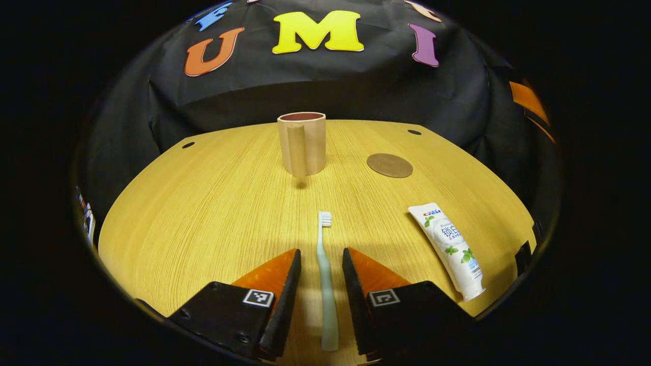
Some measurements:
- Looking at this photo, is the spot at column 264, row 249 or the spot at column 453, row 188 farther from where the picture was taken?
- The spot at column 453, row 188.
- Camera distance of the spot at column 440, row 197?
- About 8.4 inches.
- Measure how much further back the spot at column 354, row 86 is relative to the spot at column 209, row 155.
- About 5.1 inches.
- Check which of the spot at column 221, row 208 and the spot at column 376, row 293 is farther from the camera.
- The spot at column 221, row 208.
- In the actual world, the spot at column 264, row 249 is how far from the spot at column 453, row 188?
- About 12.7 inches.
